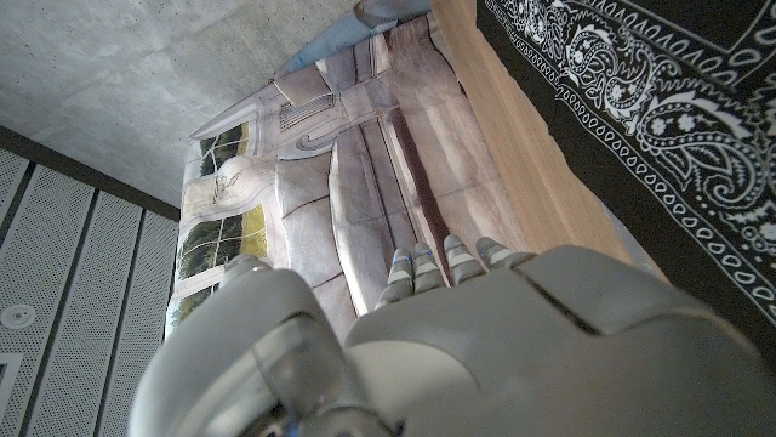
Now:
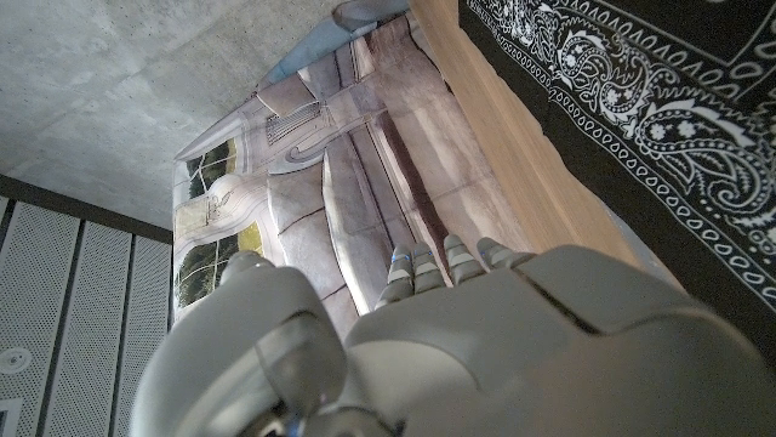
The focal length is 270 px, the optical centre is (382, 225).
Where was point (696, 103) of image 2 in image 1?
[696, 95]
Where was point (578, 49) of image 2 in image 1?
[586, 44]
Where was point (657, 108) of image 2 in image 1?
[659, 102]
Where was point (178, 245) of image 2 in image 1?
[185, 220]
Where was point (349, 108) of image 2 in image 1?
[363, 102]
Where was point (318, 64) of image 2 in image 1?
[336, 57]
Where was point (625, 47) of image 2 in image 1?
[630, 40]
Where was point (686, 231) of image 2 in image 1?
[682, 230]
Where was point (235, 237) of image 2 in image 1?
[240, 217]
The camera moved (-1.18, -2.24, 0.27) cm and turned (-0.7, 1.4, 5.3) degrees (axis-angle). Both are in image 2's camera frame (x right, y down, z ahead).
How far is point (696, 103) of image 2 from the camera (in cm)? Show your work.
Match in image 1: (696, 95)
Lens distortion: small, but non-square pixels can throw off triangulation
Estimated depth ≈ 15.7 cm
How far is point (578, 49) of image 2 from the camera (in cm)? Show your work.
Match in image 1: (586, 44)
Lens distortion: small, but non-square pixels can throw off triangulation
Estimated depth ≈ 22.8 cm
